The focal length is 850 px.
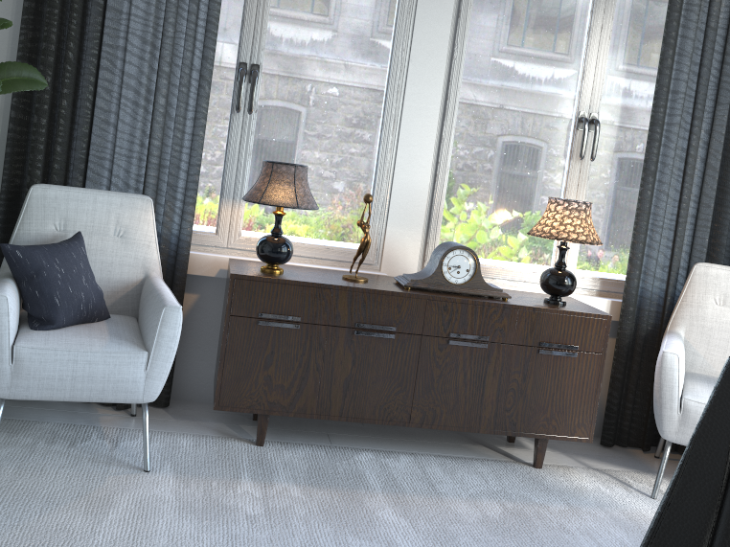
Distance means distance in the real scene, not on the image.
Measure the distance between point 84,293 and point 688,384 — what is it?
2.19 metres

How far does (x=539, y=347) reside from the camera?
314 centimetres

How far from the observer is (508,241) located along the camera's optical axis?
359 centimetres

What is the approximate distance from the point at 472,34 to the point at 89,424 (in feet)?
6.94

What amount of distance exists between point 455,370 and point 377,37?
1350 mm

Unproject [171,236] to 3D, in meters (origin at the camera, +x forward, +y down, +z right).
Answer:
(3.22, -0.14, -0.74)

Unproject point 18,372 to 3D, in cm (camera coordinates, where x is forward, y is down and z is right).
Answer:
(250, 29, -102)

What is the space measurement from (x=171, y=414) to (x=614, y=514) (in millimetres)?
1618

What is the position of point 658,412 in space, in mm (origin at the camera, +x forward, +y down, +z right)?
(3096, 487, 1037)

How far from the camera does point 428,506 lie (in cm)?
275

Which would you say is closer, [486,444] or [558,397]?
[558,397]

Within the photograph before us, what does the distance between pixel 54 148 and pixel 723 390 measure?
2449 millimetres

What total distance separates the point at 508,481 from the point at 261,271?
1.14 m

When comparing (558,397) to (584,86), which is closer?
(558,397)

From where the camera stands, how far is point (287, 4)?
10.8 feet

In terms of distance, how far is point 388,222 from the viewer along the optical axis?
11.4 ft

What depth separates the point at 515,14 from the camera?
136 inches

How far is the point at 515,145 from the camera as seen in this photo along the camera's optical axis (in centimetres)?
354

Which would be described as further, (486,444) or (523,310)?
(486,444)

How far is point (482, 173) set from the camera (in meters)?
3.53

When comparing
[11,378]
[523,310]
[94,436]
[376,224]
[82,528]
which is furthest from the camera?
[376,224]

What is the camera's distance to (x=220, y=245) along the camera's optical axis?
336cm

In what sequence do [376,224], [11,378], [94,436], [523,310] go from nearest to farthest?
1. [11,378]
2. [94,436]
3. [523,310]
4. [376,224]
